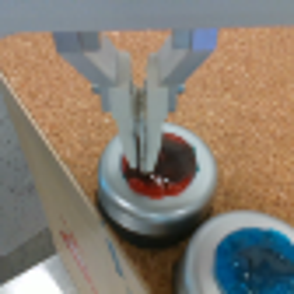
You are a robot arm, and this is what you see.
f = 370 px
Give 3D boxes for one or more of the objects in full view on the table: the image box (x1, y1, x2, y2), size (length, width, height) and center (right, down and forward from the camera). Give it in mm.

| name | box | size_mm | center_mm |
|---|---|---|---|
| silver round tin | [98, 122, 217, 238] | [65, 58, 40] | [5, 26, 214] |

